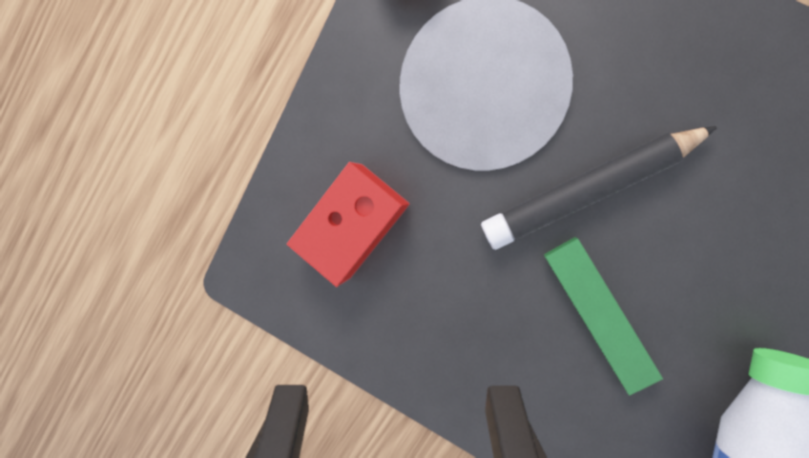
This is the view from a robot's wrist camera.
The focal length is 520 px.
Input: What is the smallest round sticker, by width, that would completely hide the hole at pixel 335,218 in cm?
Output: 0.9
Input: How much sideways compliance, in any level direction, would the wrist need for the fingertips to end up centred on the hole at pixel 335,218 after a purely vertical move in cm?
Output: 7.5
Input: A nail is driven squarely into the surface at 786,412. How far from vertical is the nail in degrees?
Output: 26
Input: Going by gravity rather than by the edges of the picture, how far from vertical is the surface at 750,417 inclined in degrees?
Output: 28
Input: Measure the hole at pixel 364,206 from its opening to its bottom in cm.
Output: 0.5
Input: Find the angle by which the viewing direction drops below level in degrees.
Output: 79
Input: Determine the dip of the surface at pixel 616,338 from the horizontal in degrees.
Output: 0
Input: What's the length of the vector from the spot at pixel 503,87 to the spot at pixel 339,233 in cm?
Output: 12.7
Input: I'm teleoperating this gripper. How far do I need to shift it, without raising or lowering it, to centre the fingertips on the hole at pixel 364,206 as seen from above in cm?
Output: 6.2
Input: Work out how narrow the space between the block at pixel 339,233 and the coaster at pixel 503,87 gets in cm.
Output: 3.2
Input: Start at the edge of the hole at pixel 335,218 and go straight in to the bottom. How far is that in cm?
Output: 0.8
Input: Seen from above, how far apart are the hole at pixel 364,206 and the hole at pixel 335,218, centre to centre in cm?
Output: 1.9
